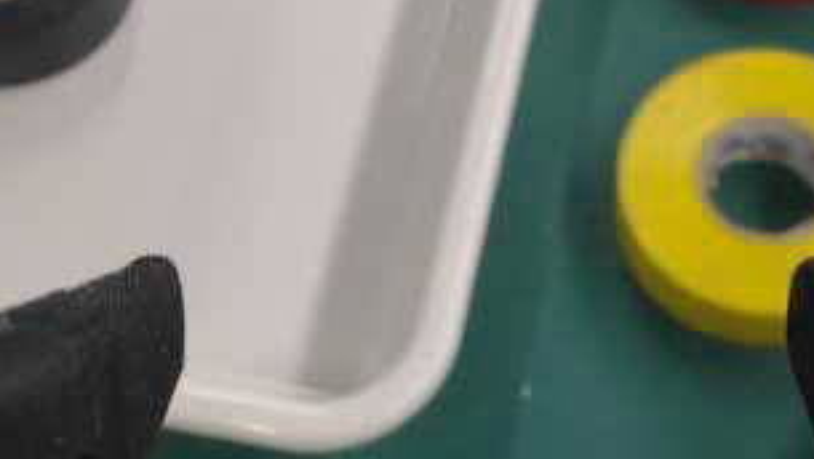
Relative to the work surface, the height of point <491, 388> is 0.0 cm.
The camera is 38.1 cm above the work surface.
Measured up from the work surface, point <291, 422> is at 4.3 cm.
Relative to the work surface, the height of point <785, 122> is 1.7 cm.
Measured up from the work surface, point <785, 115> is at 1.8 cm.
